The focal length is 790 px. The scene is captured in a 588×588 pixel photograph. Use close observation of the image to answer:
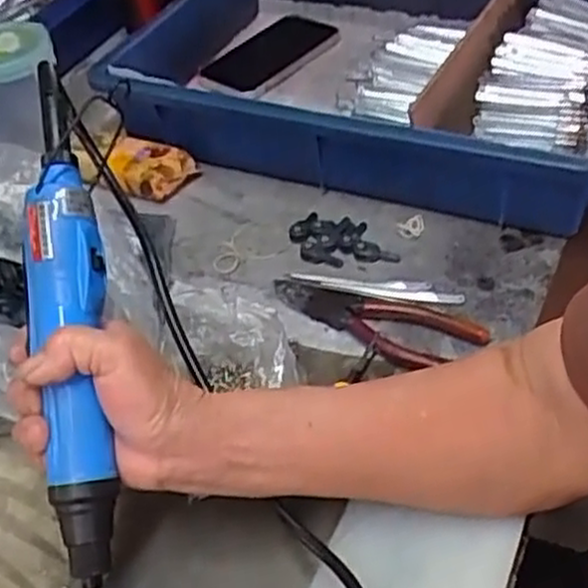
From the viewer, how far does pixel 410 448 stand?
15.25 inches

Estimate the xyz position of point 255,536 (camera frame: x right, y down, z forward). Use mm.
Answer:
(-22, 136, 435)

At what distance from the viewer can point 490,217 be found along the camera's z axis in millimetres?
576

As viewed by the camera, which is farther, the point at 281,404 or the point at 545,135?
the point at 545,135

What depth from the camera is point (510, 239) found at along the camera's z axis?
571 millimetres

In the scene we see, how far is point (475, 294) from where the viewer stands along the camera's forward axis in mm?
535

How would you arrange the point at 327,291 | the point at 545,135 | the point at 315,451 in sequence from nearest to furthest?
the point at 315,451, the point at 327,291, the point at 545,135

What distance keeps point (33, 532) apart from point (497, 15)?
0.516 meters

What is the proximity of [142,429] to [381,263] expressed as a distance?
0.250m

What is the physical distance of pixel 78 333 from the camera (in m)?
0.377

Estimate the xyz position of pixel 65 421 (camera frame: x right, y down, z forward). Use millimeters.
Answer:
(-111, 62, 386)

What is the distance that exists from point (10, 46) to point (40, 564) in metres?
0.413

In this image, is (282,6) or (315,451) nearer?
(315,451)

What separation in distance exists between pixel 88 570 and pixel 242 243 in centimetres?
28.8

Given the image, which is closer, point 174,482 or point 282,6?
point 174,482

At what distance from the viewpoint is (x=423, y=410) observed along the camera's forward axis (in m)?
0.387

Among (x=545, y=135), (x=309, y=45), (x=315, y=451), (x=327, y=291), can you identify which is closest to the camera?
(x=315, y=451)

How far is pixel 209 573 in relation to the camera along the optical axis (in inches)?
16.59

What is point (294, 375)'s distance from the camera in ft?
1.498

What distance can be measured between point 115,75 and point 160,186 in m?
0.098

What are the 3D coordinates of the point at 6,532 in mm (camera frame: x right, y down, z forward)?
(-165, 137, 452)

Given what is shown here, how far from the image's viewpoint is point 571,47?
2.060ft

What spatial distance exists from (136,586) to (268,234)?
0.943 ft
